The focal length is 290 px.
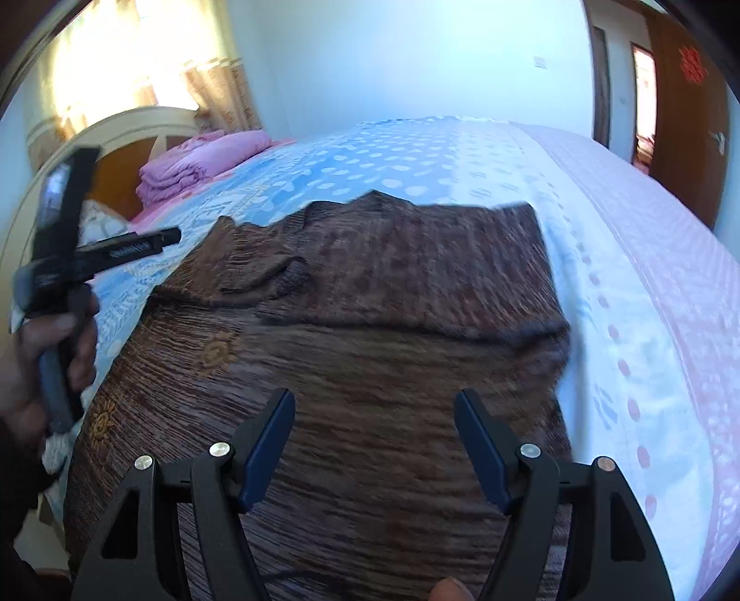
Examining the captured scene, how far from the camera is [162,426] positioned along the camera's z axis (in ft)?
0.54

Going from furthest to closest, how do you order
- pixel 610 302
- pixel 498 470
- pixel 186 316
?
pixel 186 316
pixel 610 302
pixel 498 470

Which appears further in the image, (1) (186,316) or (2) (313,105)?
(2) (313,105)

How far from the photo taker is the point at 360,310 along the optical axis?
0.21 metres

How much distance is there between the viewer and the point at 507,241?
0.771 feet

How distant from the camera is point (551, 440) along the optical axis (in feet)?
0.40

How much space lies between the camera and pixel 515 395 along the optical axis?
0.480 ft

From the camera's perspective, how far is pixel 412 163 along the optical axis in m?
0.48

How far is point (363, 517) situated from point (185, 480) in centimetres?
9.1

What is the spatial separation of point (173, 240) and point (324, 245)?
6.11 inches

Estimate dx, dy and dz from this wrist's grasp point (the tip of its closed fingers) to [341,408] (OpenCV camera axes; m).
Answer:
(-0.020, 0.016, 0.030)

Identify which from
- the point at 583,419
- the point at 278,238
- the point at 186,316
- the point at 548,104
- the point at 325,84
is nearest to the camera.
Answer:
the point at 583,419

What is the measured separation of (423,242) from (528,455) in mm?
220

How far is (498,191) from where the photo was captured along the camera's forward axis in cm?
34.5

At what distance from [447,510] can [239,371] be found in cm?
16.4

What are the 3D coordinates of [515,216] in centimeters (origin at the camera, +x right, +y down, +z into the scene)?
(14.8, -10.7, 25.5)

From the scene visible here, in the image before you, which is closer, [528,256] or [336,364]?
[336,364]

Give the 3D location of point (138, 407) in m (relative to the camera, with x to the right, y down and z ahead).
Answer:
(-0.212, 0.080, 0.179)

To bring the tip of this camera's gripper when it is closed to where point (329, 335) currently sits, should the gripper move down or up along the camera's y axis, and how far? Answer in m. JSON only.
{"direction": "up", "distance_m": 0.025}

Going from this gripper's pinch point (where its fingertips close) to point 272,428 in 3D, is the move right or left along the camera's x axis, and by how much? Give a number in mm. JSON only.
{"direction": "left", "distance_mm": 34}

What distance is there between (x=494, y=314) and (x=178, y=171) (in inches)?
48.46

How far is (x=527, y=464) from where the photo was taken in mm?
61

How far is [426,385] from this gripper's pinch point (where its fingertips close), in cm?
4.4

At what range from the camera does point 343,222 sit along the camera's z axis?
322 millimetres

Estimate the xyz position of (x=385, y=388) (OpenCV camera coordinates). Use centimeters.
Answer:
(0.7, 4.1, 16.4)

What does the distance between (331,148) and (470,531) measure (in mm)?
876

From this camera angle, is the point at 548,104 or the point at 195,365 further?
the point at 548,104
